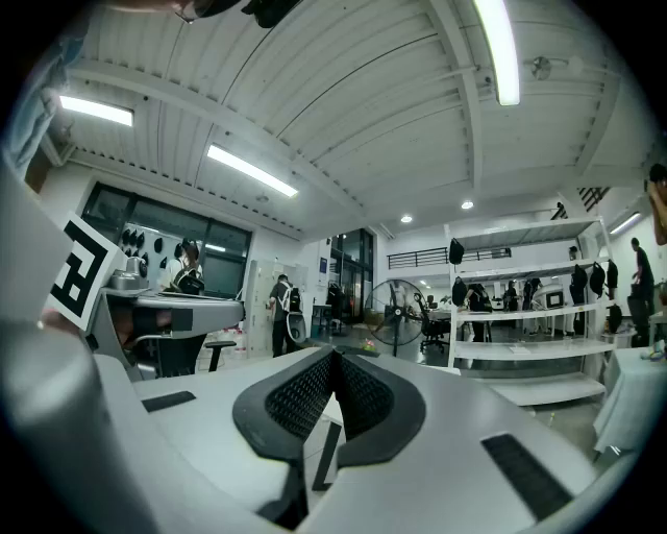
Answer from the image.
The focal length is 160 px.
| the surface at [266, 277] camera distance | 284 cm |
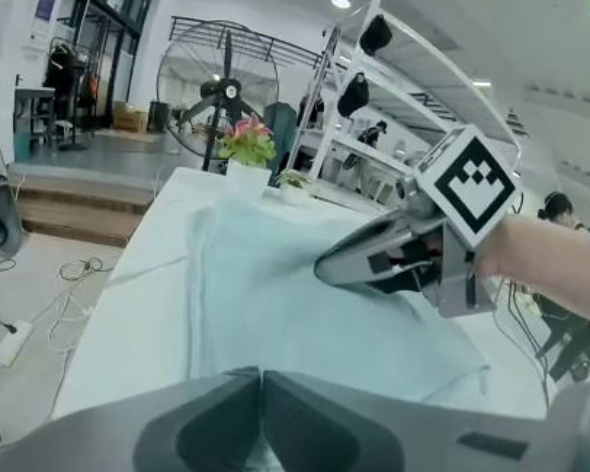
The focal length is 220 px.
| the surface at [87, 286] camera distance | 81 cm |
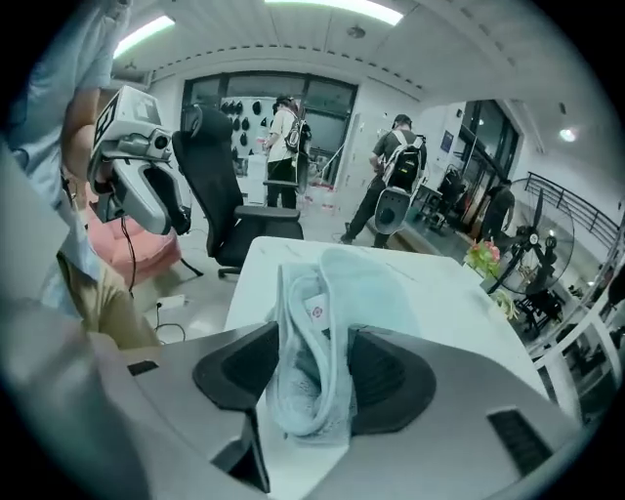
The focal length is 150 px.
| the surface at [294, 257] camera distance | 28 cm |
